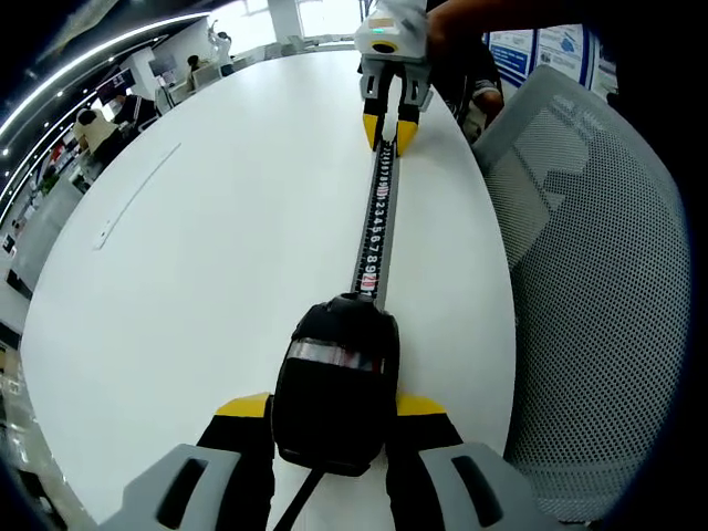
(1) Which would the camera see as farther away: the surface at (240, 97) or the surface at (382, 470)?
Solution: the surface at (240, 97)
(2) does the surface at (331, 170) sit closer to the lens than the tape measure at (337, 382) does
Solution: nope
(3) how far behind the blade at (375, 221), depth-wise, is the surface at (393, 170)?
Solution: 3.2 centimetres
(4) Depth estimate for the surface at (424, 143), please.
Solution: 27.0 centimetres
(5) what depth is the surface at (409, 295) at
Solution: 17.3 centimetres
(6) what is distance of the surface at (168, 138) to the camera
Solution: 47.2 centimetres
